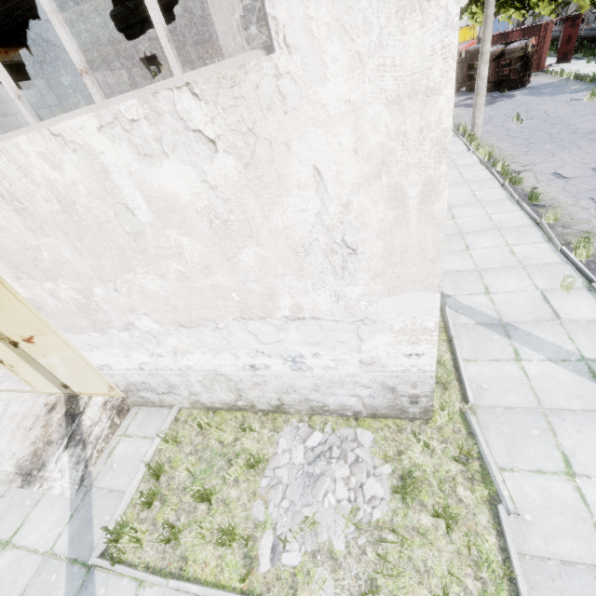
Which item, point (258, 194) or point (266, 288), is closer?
point (258, 194)

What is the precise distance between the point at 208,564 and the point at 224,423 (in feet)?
7.25

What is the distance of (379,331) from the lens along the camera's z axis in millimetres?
4000

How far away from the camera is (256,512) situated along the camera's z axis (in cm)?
472

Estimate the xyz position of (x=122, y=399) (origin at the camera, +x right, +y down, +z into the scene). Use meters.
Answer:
(-4.00, 2.30, 6.79)

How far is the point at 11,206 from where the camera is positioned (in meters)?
3.77

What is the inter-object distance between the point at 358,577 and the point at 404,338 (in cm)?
316

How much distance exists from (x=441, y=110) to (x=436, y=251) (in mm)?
1298

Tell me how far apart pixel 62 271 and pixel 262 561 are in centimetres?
508

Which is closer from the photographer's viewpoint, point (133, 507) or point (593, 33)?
point (133, 507)

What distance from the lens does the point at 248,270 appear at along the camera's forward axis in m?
3.74

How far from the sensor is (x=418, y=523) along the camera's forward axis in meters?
4.14

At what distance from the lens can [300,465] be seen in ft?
16.6

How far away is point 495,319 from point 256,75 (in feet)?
21.6

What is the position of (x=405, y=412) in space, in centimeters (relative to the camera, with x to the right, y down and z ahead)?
(185, 196, 513)

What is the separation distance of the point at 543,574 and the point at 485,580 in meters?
0.66

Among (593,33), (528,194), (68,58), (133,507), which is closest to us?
(133,507)

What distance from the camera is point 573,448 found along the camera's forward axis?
14.4ft

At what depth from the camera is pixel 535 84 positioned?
851 inches

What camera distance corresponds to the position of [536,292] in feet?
22.0

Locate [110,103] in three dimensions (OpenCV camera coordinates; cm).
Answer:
(-183, -189, 291)

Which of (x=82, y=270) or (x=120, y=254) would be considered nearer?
(x=120, y=254)

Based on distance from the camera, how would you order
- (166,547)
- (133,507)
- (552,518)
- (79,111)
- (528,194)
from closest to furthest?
(79,111) → (552,518) → (166,547) → (133,507) → (528,194)
